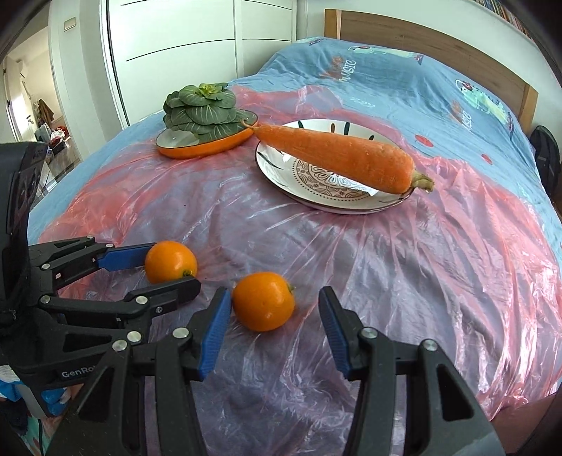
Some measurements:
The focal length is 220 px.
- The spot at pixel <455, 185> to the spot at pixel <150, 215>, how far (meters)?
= 0.374
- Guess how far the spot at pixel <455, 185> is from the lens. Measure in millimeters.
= 212
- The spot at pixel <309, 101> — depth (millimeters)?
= 346
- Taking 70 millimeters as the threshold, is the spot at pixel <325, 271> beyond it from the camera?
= yes
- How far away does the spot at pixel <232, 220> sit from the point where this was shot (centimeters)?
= 18.4
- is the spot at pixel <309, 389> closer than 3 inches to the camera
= no
